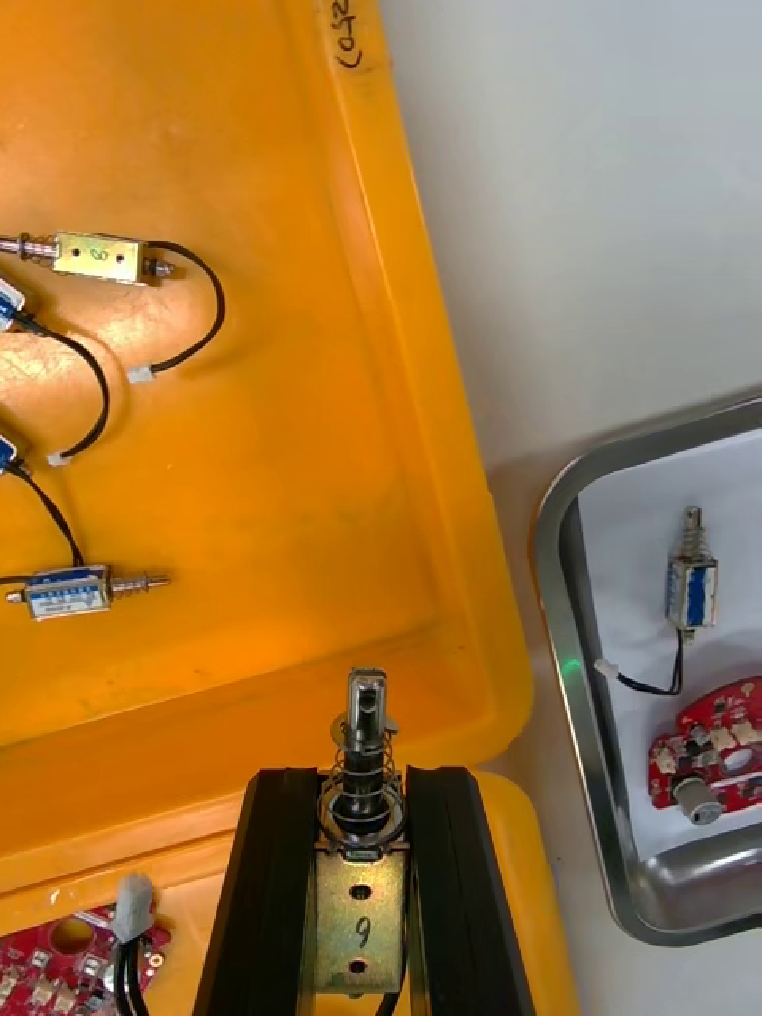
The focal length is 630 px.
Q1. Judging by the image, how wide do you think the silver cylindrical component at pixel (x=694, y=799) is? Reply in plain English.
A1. The silver cylindrical component at pixel (x=694, y=799): about 1.6 centimetres.

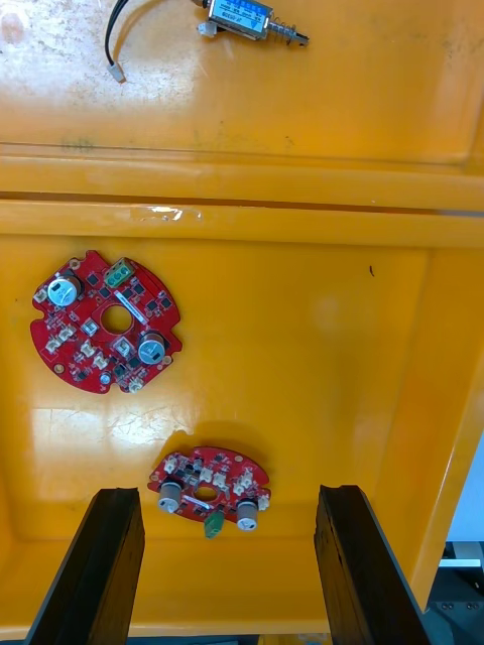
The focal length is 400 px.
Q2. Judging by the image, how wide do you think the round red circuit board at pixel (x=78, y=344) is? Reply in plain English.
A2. The round red circuit board at pixel (x=78, y=344): about 9.2 centimetres.

